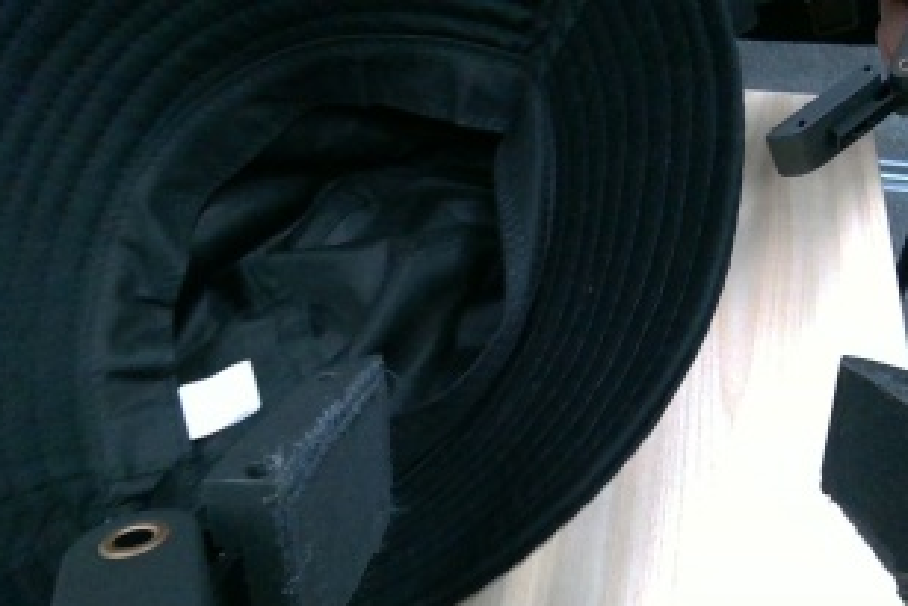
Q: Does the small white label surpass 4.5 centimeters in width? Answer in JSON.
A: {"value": false}
